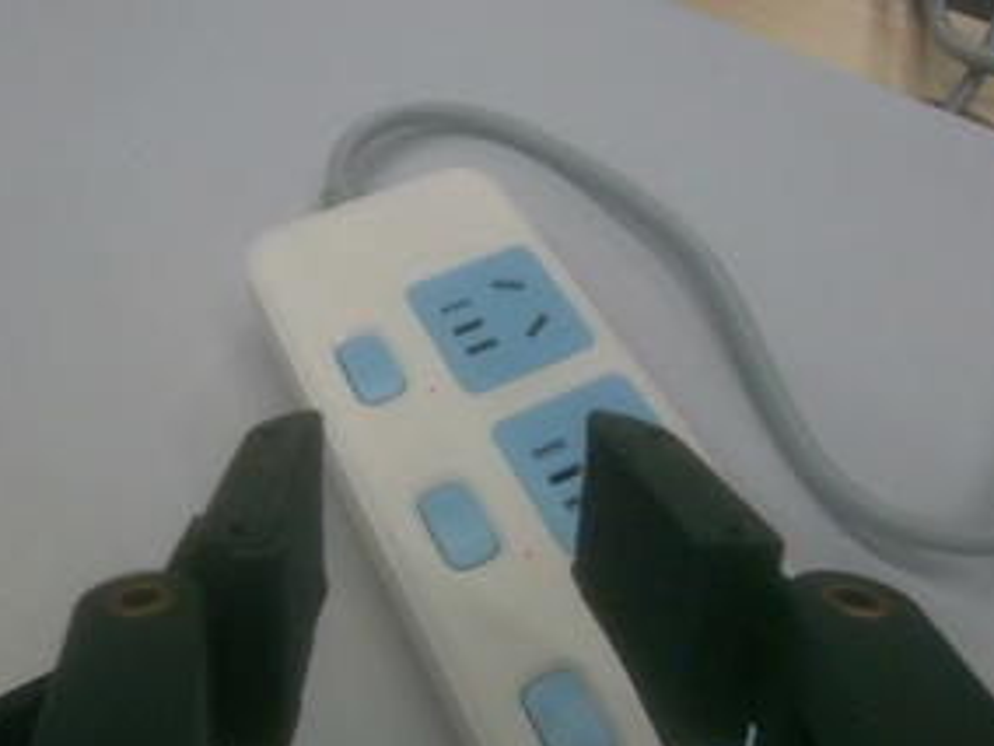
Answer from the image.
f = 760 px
Input: How broad is the pale blue switch located at (453,516)? Report lengths in cm.
Output: 1.2 centimeters
Input: Looking at this picture, how long is the pale blue switch located at (453,516)? Report lengths in cm.
Output: 1.7 centimeters
Input: what is distance of the white power strip located at (453,355) to the camera
Report lengths in cm.
Output: 17.3 centimeters
